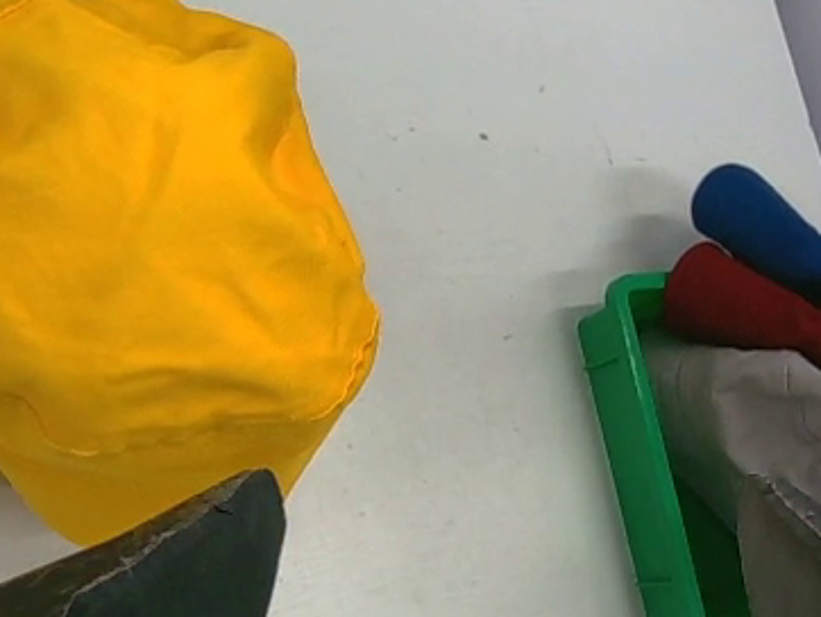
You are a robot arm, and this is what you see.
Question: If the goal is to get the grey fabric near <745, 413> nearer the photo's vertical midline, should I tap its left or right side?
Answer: right

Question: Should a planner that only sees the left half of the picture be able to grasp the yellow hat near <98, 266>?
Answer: yes

